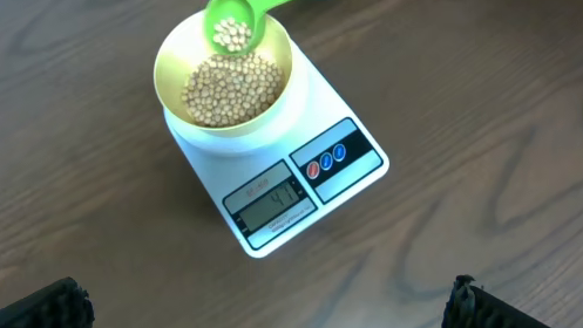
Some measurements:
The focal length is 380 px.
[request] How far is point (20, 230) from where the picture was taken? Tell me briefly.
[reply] 0.362 m, roughly.
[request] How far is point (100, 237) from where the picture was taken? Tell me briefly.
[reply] 0.355 m, roughly.
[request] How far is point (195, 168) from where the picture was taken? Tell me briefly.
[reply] 0.346 m, roughly.
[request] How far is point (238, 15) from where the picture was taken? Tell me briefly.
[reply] 0.277 m, roughly.
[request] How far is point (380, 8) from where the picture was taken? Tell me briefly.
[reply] 0.423 m, roughly.
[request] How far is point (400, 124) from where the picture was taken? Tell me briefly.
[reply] 0.375 m, roughly.
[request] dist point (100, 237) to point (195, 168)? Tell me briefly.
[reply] Looks like 0.117 m.
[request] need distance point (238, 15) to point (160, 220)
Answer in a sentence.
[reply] They're about 0.201 m apart.
